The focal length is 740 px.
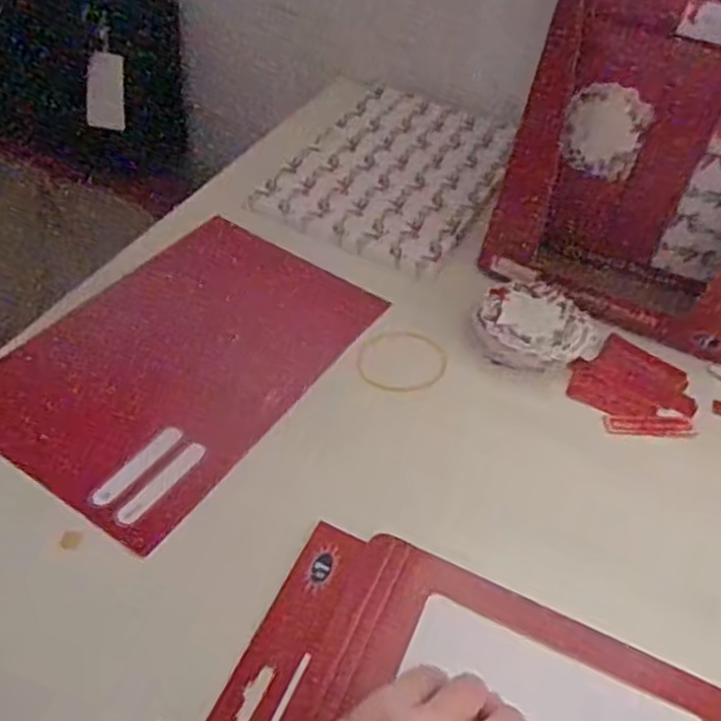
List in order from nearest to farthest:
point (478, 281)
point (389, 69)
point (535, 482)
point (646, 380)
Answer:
point (535, 482) < point (646, 380) < point (478, 281) < point (389, 69)

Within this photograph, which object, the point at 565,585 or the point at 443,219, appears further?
the point at 443,219

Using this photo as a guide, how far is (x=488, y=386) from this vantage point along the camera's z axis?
50.9cm

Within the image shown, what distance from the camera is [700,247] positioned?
0.545 metres

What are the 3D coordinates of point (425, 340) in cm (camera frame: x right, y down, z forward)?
(4.6, -1.5, 52.6)

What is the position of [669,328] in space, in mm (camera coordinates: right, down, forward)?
(235, -25, 562)

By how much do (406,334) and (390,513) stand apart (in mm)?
139

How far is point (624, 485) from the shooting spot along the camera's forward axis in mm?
473

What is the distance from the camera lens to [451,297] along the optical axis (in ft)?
1.849

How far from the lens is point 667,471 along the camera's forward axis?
1.573 feet

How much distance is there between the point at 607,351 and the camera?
1.778 ft

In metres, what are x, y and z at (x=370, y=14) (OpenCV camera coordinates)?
(0.011, -0.371, 0.777)

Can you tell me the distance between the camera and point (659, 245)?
0.557 meters

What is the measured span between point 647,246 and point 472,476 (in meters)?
0.237

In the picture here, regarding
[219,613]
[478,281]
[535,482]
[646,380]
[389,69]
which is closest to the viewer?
[219,613]

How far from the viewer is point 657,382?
52.4cm

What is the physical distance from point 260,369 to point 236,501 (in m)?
0.104

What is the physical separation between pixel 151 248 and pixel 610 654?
0.423 meters

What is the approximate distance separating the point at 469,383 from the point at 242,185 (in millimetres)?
272

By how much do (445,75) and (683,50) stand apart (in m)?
0.352

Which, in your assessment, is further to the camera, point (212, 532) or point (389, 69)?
point (389, 69)

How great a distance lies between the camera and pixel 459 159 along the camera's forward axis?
70.2 centimetres

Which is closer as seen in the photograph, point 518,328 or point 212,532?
point 212,532
